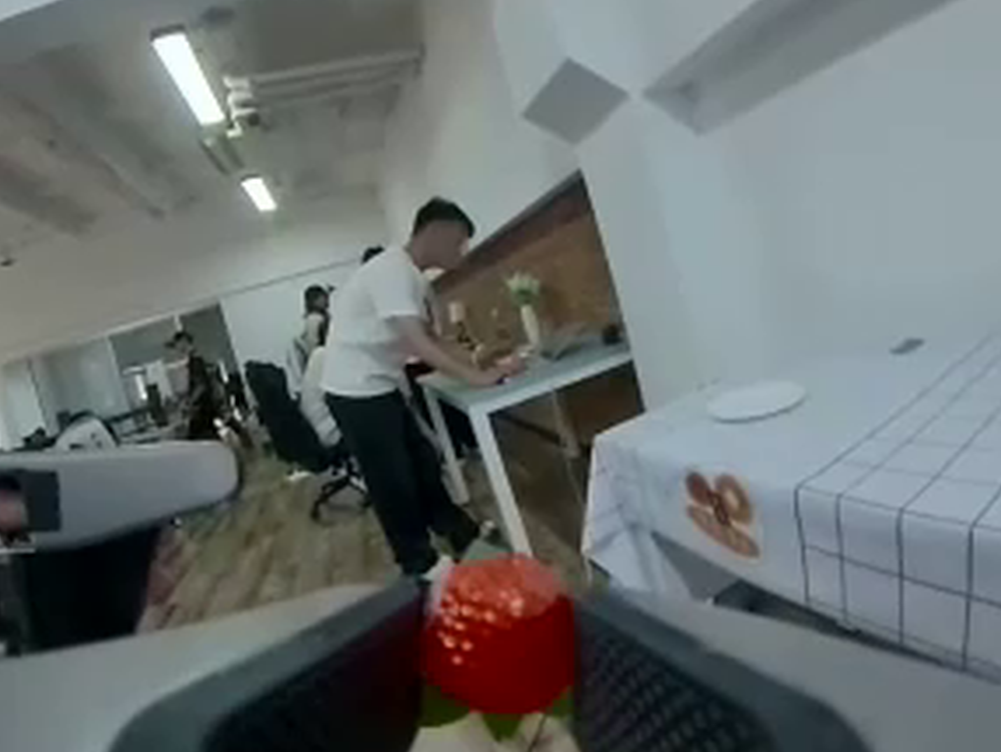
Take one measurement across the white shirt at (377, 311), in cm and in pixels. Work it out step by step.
Real span ~ 52.2 cm
Endpoints: (369, 394), (384, 254)
Span in pixels = sqrt((384 - 369)**2 + (394 - 254)**2) = 141 px
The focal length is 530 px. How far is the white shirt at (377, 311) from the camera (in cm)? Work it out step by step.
Depth = focal length * real span / span in pixels = 530 * 52.2 / 141 = 196.2 cm
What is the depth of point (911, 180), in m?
0.88
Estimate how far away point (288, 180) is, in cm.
548.0
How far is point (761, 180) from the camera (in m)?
1.26
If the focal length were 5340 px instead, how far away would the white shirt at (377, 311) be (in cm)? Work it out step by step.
Depth = focal length * real span / span in pixels = 5340 * 52.2 / 141 = 1976.9 cm
